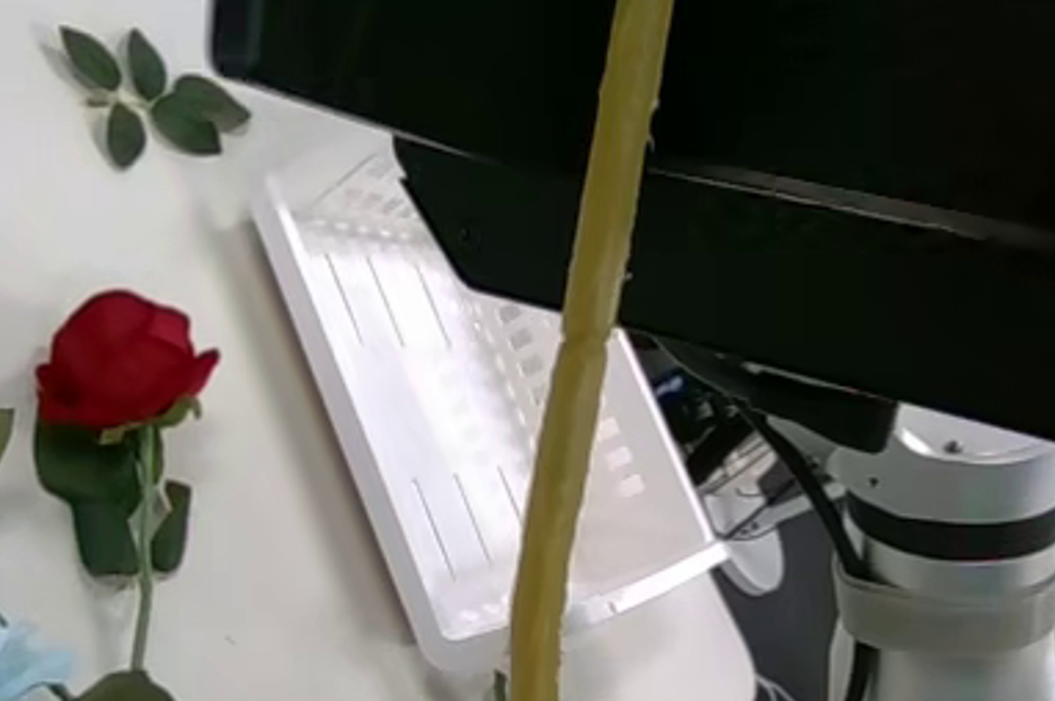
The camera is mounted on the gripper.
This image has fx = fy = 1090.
In the real world, how wide is the red flower near (114, 360)? In cm, please. Just the number.

7.7

How far does the red flower near (114, 360) lie from the point of view of this shot? In cm, please. Just the number.

51.3

